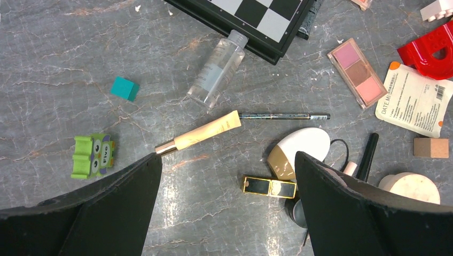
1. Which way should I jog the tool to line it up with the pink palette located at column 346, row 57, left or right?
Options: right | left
right
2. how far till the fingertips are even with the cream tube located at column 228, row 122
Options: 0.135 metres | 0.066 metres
0.135 metres
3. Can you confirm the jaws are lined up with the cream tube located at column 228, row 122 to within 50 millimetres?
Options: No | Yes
No
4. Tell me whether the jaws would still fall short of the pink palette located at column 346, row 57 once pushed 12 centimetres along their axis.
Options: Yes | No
Yes
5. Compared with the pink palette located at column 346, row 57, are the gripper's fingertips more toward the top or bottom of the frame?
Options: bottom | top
bottom
